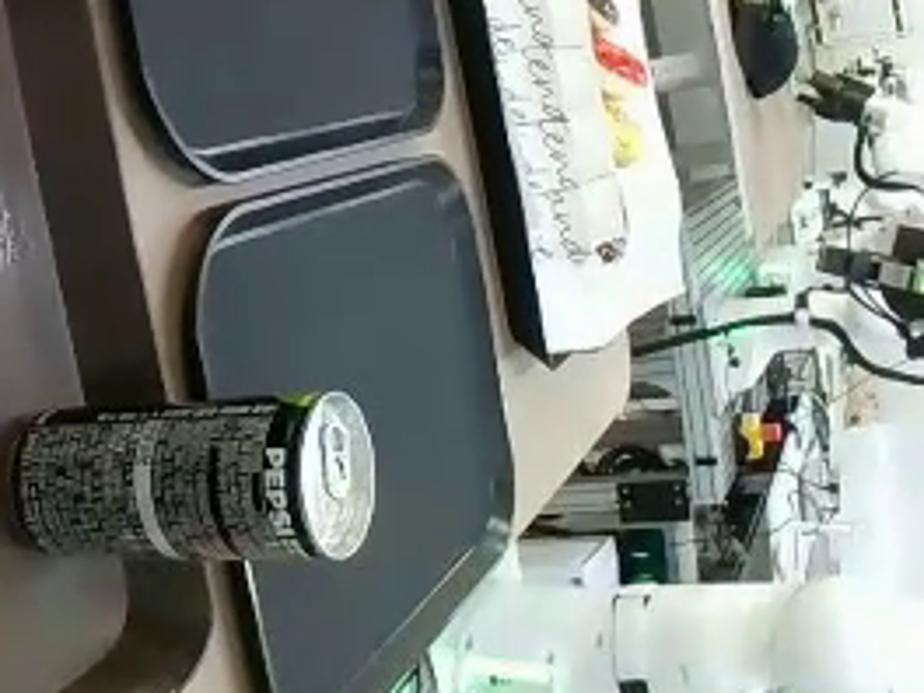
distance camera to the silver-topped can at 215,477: 38.0cm.
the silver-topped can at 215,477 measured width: 4.8cm.
